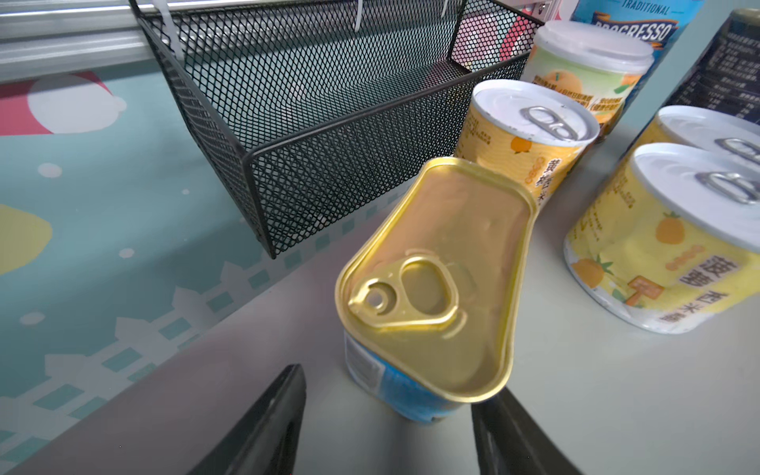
**Looking at the wrist camera feed, what's the up/down separation between the yellow tin at <428, 285> and the gripper's pointing line? [millimetres]**
30 millimeters up

**need to line up on the small round can at <529, 129>, how much each way
[millimetres]**
81 millimeters to the right; 68 millimeters up

**find the forward offset of the small round can at <529, 129> from the fingertips along the approach axis
[millimetres]**
~92 millimeters

**Along the approach direction, how far must the gripper still advance to reach the yellow tin at <428, 285>? [millimetres]**
~12 millimeters

**From the wrist camera, does the yellow tin at <428, 285> show up left or right of the gripper?**
right

